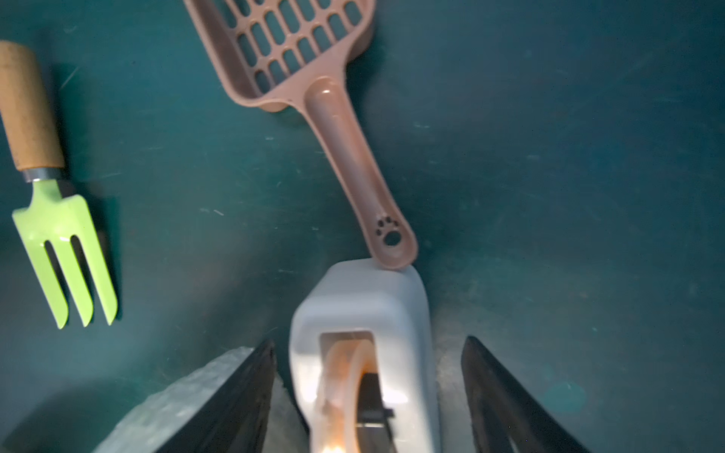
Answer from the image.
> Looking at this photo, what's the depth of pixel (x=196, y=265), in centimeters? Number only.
17.0
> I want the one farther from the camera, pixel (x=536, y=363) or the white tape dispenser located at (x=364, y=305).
pixel (x=536, y=363)
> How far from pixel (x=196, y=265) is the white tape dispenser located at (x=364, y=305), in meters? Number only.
0.134
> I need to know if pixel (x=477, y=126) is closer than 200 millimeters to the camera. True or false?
True
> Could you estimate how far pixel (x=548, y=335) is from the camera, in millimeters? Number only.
126
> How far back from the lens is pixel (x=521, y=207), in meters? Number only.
0.126
